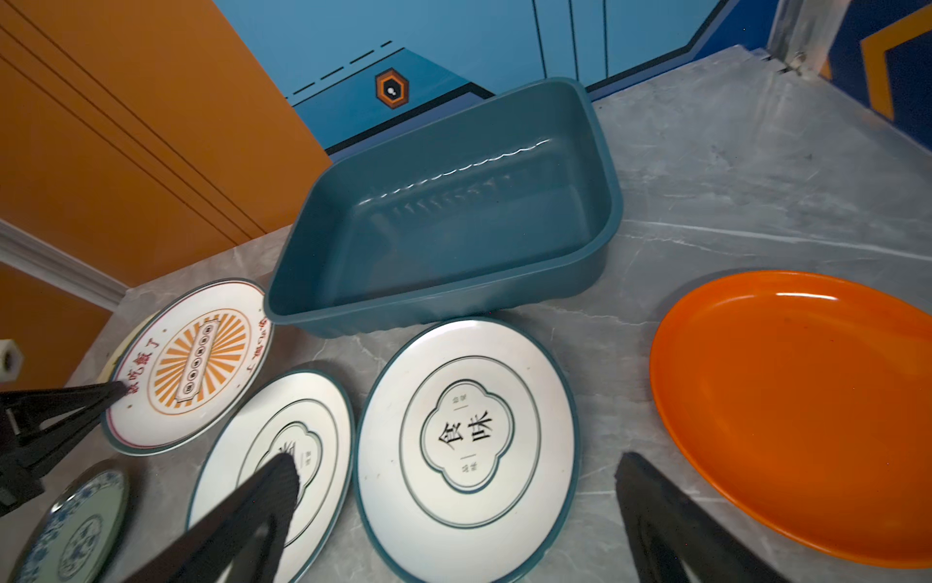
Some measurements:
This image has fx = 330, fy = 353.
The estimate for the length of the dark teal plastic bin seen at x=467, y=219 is 0.352 m.
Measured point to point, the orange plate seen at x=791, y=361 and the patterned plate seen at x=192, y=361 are 0.512 m apart.
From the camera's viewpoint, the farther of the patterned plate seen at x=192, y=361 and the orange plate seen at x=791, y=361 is the patterned plate.
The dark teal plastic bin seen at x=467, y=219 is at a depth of 0.387 m.
